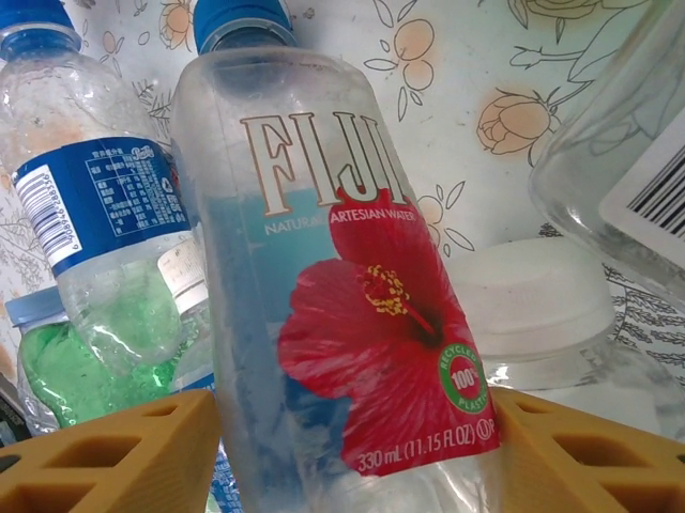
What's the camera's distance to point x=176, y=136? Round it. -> It's 10 centimeters away.
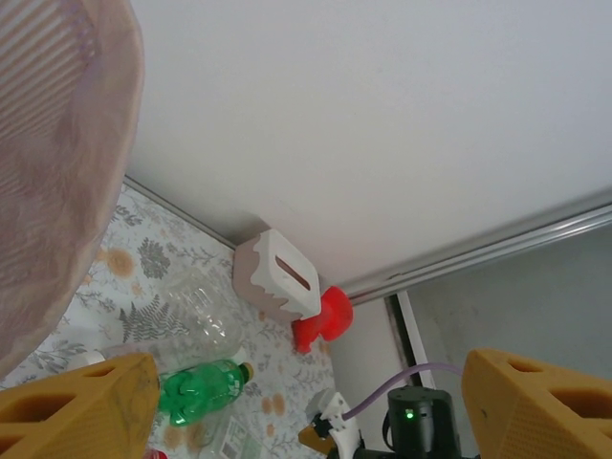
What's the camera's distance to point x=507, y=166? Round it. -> It's 73 centimeters away.
